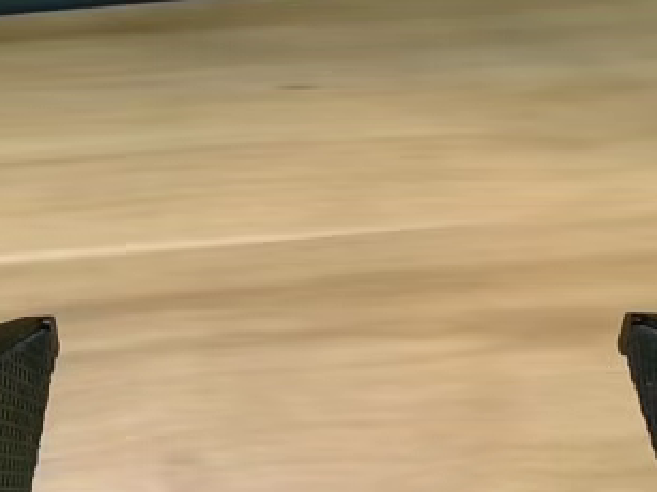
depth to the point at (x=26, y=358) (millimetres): 89
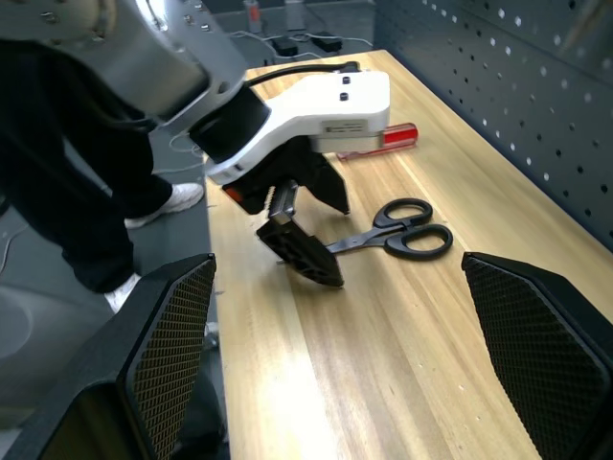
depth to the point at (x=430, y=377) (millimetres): 224
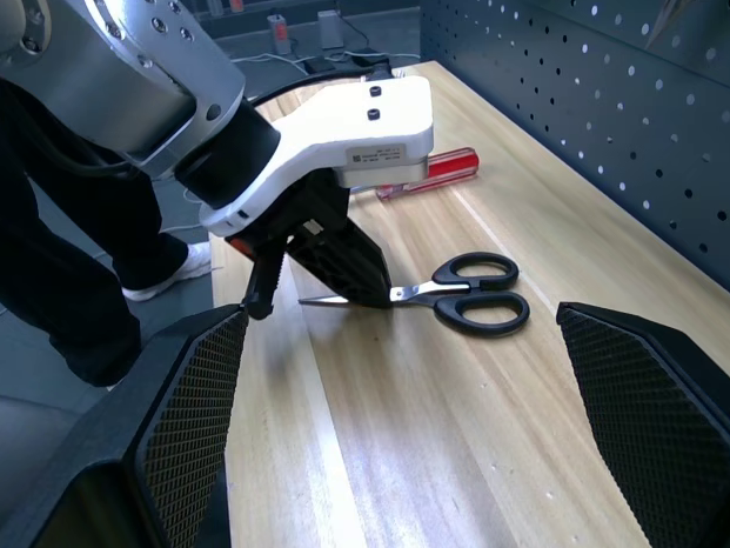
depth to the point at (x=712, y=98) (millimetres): 248
